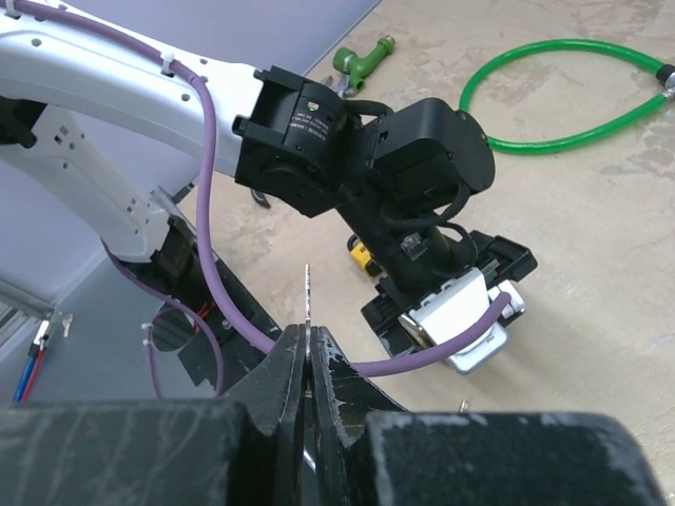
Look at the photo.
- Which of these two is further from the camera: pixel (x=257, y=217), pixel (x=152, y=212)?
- Depth comparison of pixel (x=257, y=217) and pixel (x=152, y=212): the farther is pixel (x=257, y=217).
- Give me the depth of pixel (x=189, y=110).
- Relative to the camera, pixel (x=189, y=110) sits at a depth of 28.8 centimetres.
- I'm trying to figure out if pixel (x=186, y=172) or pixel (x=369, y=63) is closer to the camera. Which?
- Between pixel (x=186, y=172) and pixel (x=369, y=63), the one closer to the camera is pixel (x=369, y=63).
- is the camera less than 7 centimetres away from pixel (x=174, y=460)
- Yes
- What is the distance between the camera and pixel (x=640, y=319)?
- The depth of pixel (x=640, y=319) is 41.0 centimetres.
